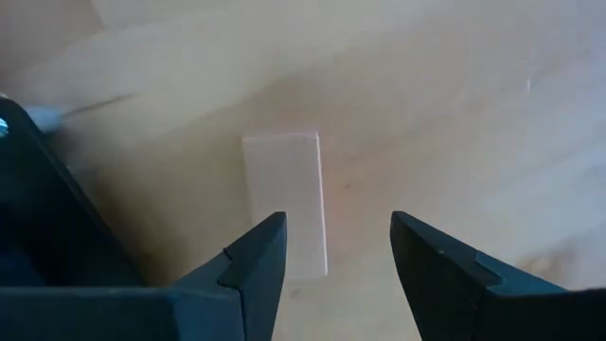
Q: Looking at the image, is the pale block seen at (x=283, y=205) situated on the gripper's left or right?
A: Left.
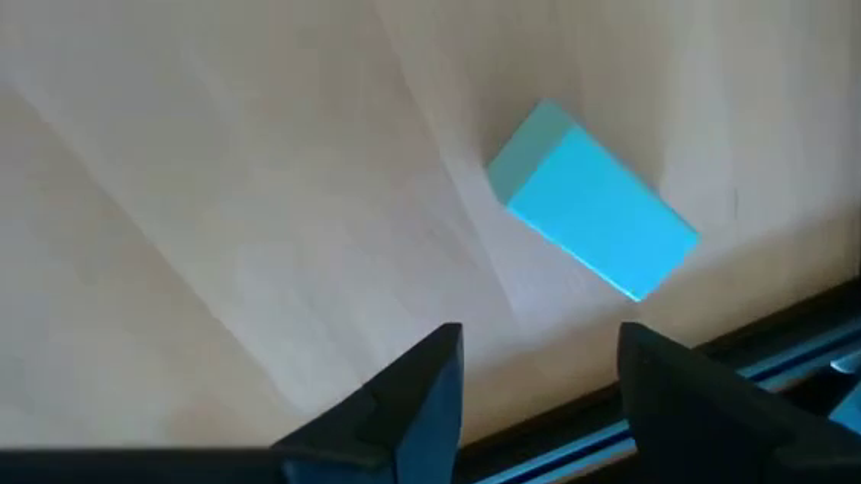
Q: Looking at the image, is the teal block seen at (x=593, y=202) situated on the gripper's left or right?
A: Right.
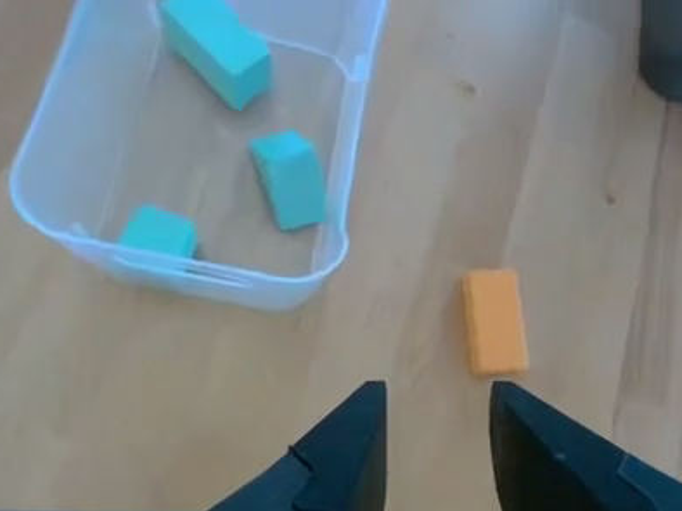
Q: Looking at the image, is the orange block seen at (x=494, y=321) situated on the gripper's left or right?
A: Right.
